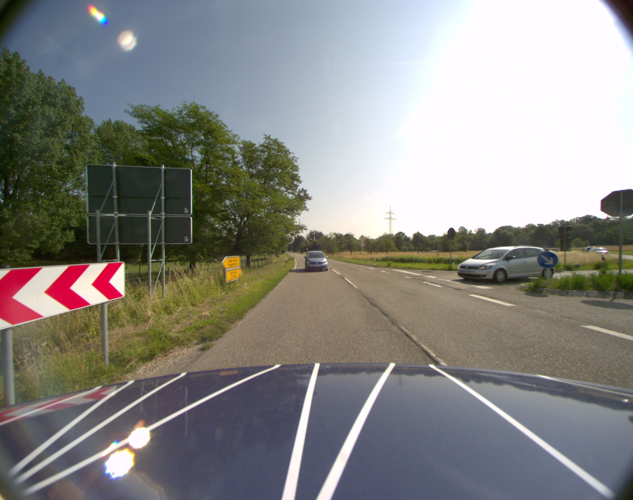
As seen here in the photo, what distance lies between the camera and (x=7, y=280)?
90.9ft

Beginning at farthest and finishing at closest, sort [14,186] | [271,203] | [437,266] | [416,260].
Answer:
1. [14,186]
2. [271,203]
3. [416,260]
4. [437,266]

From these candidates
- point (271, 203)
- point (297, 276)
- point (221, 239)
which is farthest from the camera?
point (221, 239)

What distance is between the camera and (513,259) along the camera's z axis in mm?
9924

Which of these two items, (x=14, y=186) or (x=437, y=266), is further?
(x=14, y=186)

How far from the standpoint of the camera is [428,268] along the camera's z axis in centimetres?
1708

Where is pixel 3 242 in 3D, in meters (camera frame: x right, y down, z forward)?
(-44.25, -1.37, 31.26)

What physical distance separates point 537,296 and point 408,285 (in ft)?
13.6

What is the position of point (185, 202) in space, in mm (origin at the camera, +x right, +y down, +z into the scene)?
(-3359, -1271, 5670)

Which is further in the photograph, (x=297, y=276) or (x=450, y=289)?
(x=297, y=276)

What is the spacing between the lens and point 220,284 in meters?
8.89

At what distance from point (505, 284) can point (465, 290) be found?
2940 mm

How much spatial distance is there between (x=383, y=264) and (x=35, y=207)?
4820cm

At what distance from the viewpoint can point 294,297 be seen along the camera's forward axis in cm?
815

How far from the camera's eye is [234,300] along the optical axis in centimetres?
771

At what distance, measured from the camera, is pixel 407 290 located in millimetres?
8868

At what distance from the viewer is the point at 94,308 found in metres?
2.88

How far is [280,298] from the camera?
7983mm

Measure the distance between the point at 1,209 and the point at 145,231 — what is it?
48.3 meters

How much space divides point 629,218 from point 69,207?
62212 millimetres

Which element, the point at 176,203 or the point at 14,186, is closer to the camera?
the point at 176,203

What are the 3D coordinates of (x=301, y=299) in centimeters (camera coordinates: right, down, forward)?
(-56, 163, 770)

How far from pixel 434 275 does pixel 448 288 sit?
522 centimetres
